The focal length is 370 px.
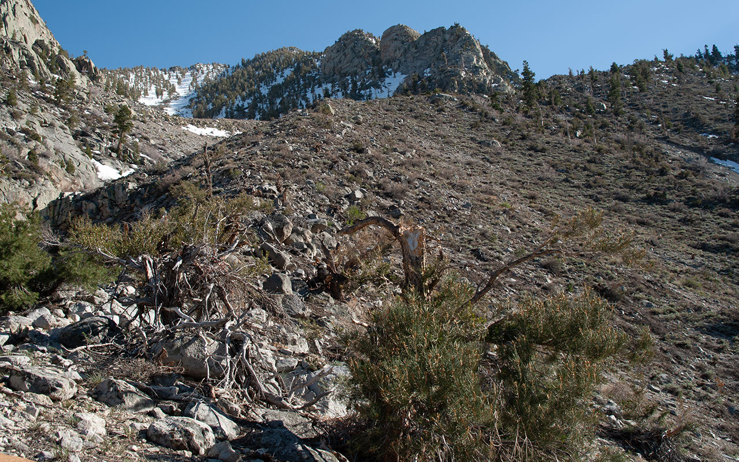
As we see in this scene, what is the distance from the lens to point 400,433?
355 cm

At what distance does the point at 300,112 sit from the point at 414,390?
22.4m

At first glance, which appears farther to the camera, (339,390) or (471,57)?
(471,57)

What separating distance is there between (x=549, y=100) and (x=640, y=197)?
83.7 ft

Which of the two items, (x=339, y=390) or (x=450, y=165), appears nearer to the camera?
(x=339, y=390)

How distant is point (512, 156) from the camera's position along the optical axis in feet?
80.9

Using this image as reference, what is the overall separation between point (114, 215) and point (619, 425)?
1653cm

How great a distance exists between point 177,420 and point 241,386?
1000mm

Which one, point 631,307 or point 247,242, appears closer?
point 247,242

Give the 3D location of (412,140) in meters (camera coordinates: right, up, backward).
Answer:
(2.69, 5.69, -23.42)

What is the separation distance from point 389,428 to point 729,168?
115ft

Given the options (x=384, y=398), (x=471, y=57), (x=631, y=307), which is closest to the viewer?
(x=384, y=398)

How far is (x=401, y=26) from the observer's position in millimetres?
70500

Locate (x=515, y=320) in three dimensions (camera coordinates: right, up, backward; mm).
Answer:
(1892, -1161, -4836)

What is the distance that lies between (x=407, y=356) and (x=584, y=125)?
37136 mm

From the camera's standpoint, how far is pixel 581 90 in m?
47.8

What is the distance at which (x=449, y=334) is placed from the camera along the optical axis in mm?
4184

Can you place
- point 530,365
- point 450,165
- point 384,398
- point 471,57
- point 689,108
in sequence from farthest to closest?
point 471,57 → point 689,108 → point 450,165 → point 530,365 → point 384,398

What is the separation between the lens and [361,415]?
3.63m

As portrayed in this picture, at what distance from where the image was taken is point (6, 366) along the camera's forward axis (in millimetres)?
3160

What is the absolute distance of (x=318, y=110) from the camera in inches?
908

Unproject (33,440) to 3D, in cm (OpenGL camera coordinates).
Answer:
(-226, -141, -252)

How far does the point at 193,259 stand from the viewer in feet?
16.0
